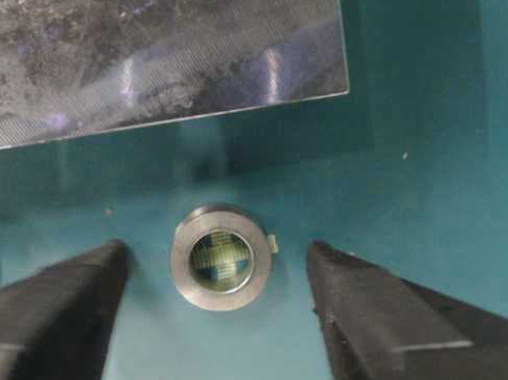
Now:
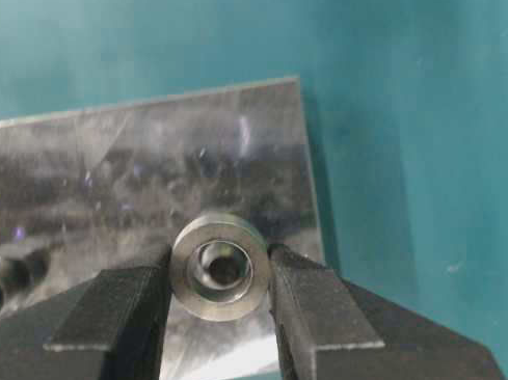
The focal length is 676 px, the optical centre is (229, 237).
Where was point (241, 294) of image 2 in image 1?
moved
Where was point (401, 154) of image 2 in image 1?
out of view
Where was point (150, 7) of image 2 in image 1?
out of view
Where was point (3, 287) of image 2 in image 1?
out of view
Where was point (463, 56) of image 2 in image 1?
out of view
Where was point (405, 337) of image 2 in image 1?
on the gripper
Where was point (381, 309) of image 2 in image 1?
on the gripper
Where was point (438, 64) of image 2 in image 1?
out of view
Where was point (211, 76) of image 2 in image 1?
out of view
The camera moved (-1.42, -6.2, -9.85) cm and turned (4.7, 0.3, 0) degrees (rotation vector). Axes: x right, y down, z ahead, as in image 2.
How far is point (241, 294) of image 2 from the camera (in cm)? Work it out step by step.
Match in image 1: it moved, so can't triangulate
Estimated depth ≈ 16.7 cm
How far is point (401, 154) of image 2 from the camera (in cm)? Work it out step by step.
Match in image 1: out of view, so can't triangulate
Estimated depth ≈ 25.4 cm
